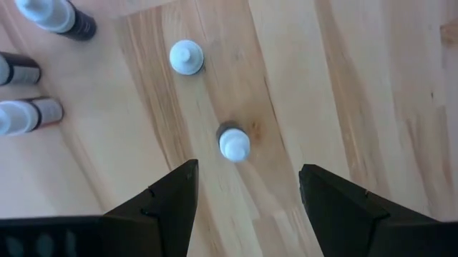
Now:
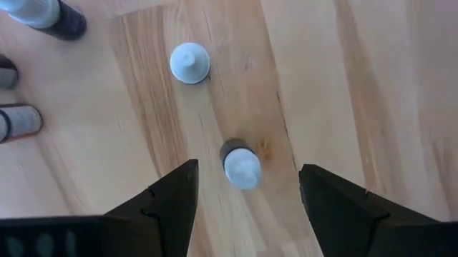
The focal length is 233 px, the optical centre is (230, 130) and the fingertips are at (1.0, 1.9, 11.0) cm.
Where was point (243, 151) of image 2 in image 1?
[235, 131]
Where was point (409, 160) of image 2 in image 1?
[386, 137]
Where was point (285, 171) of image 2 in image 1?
[274, 148]
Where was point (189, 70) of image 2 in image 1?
[186, 64]
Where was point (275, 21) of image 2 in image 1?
[261, 17]
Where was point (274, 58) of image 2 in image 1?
[261, 49]
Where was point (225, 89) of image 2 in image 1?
[218, 78]
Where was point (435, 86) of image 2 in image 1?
[407, 70]
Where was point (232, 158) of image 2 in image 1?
[226, 138]
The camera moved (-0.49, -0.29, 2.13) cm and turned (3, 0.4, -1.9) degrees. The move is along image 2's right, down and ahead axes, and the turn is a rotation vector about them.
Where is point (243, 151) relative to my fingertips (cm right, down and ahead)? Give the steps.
Match in image 1: (235, 131)
Lens distortion: small
Without the rotation = (235, 131) rotated by (-3, -0.4, 1.9) degrees = (233, 143)
Disparity in x = 233 − 243 = -10 px
Pixels from centre = 233 − 230 = 3 px
Depth = (focal length × move right − pixels from centre × move ahead) / disparity = (233 × (-0.49) − 3 × 2.13) / (-10) = (-114.17 − 6.39) / (-10) = -120.56 / (-10) = 12.1 cm
Right of the camera = (x − centre x) × depth / focal length = (243 − 230) × 12.1 / 233 = 0.7 cm
Down from the camera = (y − centre y) × depth / focal length = (151 − 130) × 12.1 / 233 = 1.1 cm
From the fingertips = (right, down, depth) − fingertips = (0.7, 1.1, 12.1) − (1.0, 1.9, 11.0) = (-0.3, -0.8, 1.1) cm
Between the fingers? maybe
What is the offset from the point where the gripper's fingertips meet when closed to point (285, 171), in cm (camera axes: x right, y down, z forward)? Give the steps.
Match in image 1: (274, 148)
Lens distortion: small, but there's too little parallax to triangulate reliably
Depth ≈ 15.3 cm
Right of the camera = (x − centre x) × depth / focal length = (285 − 230) × 15.3 / 233 = 3.6 cm
Down from the camera = (y − centre y) × depth / focal length = (171 − 130) × 15.3 / 233 = 2.7 cm
From the fingertips = (right, down, depth) − fingertips = (3.6, 2.7, 15.3) − (1.0, 1.9, 11.0) = (2.6, 0.8, 4.3) cm
Between the fingers? no
